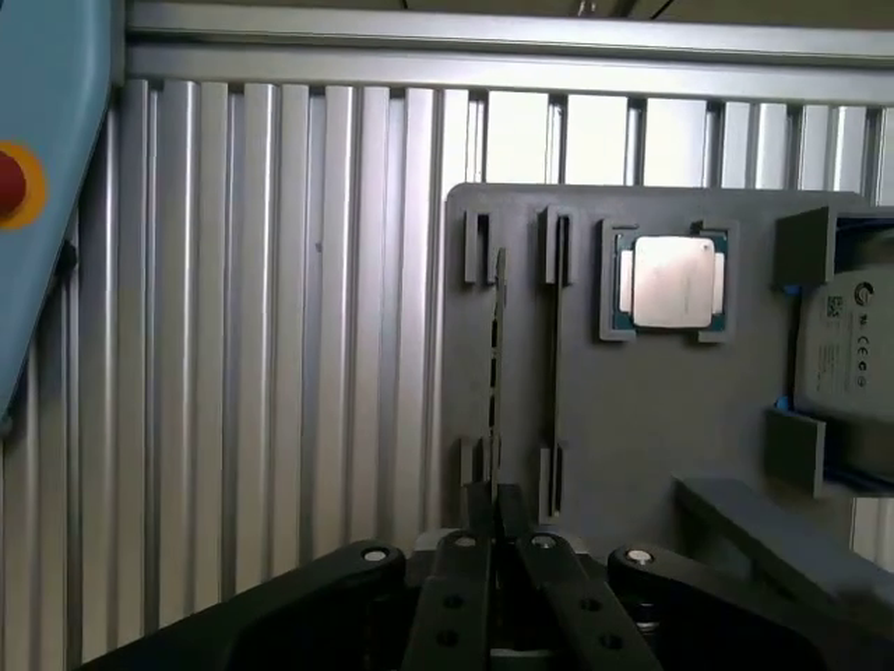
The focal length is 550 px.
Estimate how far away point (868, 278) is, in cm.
22.2
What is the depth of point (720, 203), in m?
0.267
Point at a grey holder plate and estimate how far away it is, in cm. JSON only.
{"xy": [629, 418], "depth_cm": 27.1}
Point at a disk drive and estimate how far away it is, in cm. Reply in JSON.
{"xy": [844, 336], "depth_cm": 23.3}
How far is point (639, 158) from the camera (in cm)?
27.6
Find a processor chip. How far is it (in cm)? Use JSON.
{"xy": [673, 280], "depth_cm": 25.5}
